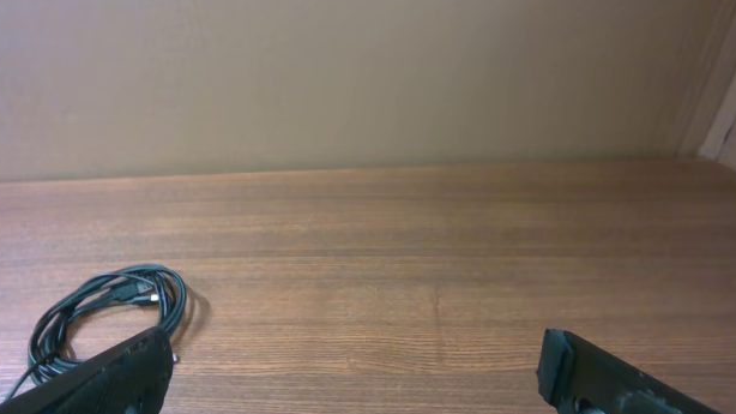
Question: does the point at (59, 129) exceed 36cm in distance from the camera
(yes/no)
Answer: yes

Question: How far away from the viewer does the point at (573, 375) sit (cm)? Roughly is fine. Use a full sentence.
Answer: Relative to the camera, the point at (573, 375) sits at a depth of 8cm.

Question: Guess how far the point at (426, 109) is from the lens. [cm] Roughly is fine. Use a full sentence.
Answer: The z-distance from the camera to the point at (426, 109) is 60cm.

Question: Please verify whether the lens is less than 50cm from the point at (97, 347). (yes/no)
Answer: yes

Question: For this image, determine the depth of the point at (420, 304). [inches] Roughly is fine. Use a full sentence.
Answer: From where the picture was taken, the point at (420, 304) is about 14in away.

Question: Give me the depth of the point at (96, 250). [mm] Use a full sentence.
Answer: The estimated depth of the point at (96, 250) from the camera is 455mm.

